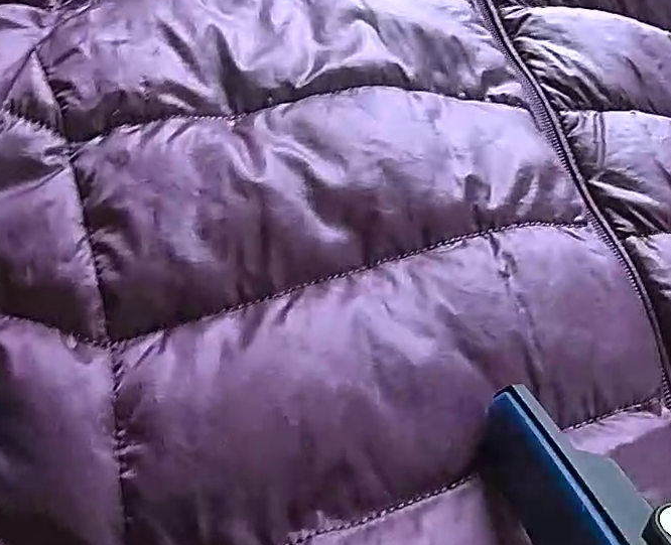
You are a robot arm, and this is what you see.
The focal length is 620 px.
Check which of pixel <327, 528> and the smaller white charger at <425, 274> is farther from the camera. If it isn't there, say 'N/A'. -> N/A
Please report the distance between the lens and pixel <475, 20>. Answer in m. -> 0.218
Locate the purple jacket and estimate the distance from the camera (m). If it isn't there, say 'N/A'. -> <286, 172>, 0.143 meters
